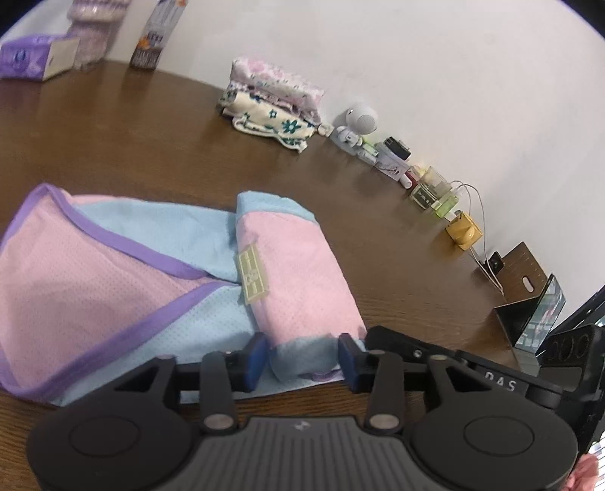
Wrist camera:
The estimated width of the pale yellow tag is 17 mm.
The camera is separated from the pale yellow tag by 180 mm.
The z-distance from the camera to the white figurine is 604 mm.
